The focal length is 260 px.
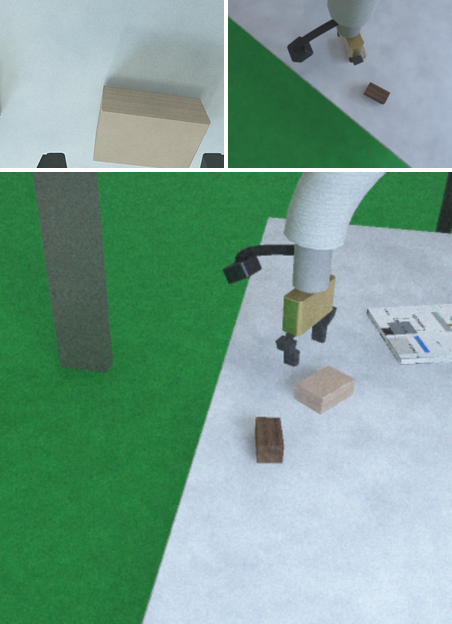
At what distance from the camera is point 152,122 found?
16.4 centimetres

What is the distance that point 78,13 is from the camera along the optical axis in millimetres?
154

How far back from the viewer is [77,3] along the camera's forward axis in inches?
5.95

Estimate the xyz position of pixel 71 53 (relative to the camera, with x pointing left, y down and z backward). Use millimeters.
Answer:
(27, -20, -169)

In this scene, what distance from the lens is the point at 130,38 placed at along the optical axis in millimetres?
162

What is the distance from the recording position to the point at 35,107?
194mm

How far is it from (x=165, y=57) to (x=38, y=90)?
0.092 metres

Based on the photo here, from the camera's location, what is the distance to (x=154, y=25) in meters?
0.157

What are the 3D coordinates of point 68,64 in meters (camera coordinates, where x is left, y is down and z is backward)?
(0.029, -0.013, -0.174)

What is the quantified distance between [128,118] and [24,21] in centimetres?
8.7

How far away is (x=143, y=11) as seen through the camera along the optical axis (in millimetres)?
153

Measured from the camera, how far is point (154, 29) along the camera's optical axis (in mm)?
158

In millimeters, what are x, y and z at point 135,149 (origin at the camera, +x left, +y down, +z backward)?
(-16, 46, -177)

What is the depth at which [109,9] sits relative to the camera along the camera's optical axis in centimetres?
15.3

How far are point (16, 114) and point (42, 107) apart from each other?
0.86 inches
